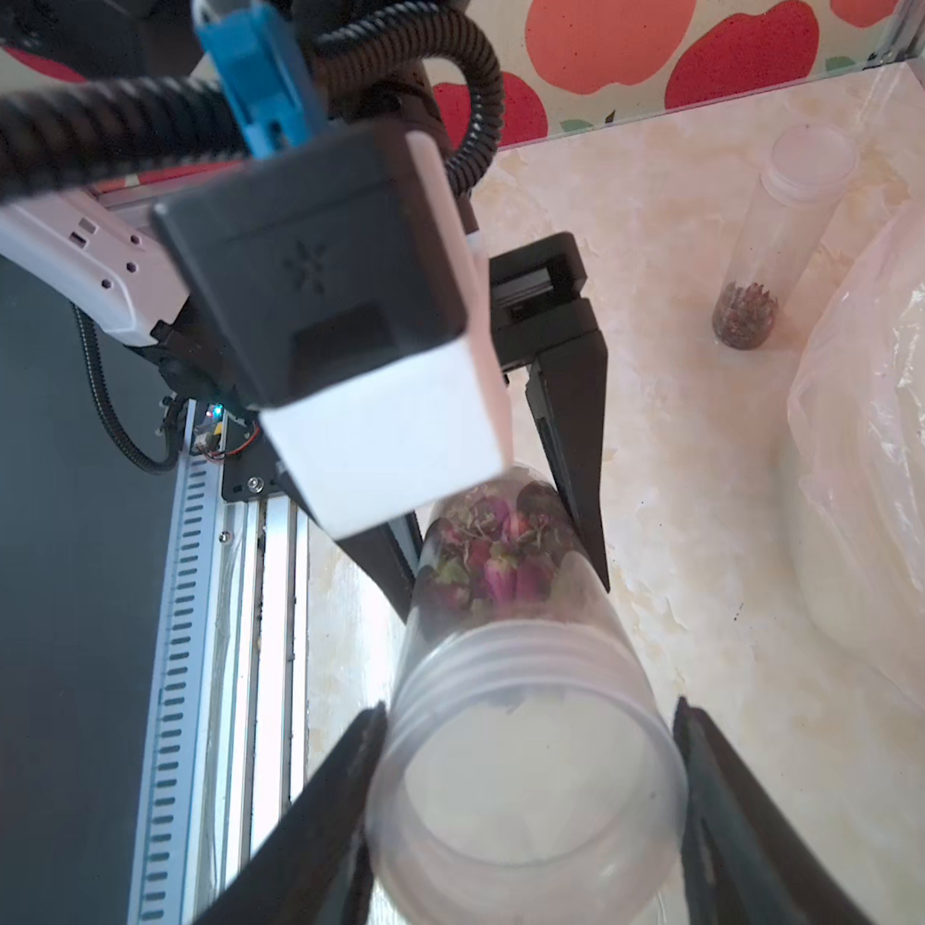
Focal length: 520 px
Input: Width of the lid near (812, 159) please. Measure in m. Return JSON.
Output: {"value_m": 0.050}
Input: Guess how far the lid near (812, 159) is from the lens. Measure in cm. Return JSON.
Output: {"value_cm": 32.7}
